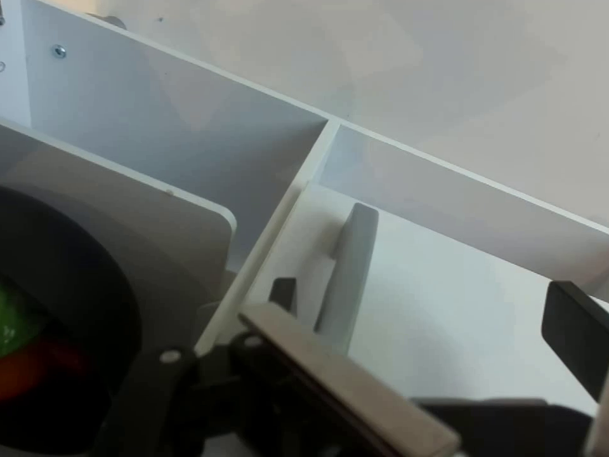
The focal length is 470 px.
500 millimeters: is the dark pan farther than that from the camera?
no

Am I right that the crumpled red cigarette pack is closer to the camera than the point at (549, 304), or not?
no crumpled red cigarette pack in this image

